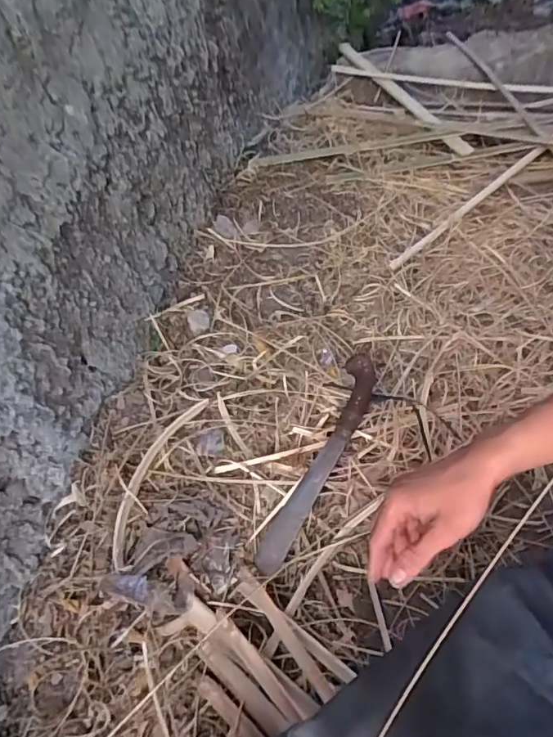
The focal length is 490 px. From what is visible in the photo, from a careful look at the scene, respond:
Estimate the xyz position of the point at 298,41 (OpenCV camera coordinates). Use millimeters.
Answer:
(106, -1319, 2092)

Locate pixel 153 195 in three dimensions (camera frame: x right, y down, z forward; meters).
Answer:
(-0.259, -0.371, 1.132)

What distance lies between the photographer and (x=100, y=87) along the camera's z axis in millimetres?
989

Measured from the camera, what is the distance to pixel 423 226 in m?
1.215

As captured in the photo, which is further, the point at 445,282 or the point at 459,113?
the point at 459,113

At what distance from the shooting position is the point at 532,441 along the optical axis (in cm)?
39.7

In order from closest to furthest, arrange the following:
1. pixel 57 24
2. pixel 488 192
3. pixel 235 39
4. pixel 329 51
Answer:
1. pixel 57 24
2. pixel 488 192
3. pixel 235 39
4. pixel 329 51

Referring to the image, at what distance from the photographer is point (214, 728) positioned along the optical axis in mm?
648

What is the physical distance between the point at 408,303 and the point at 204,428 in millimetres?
513

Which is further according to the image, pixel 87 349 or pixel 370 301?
pixel 370 301

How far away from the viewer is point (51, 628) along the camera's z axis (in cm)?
76.5

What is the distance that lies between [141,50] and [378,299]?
28.15 inches

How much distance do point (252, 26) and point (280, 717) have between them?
76.75 inches

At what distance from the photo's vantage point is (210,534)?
807 mm

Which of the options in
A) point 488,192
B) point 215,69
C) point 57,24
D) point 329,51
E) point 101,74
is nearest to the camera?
point 57,24

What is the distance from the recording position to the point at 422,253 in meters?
1.154

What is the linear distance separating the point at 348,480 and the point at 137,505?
1.159 ft

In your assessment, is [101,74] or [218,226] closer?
[101,74]

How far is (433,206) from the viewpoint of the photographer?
1.257 meters

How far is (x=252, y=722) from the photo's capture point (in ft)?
2.006

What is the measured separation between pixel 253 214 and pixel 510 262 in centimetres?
65.5

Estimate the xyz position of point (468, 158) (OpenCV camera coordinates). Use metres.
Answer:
(0.519, -0.560, 1.307)

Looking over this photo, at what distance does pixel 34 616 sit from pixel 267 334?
2.059 ft
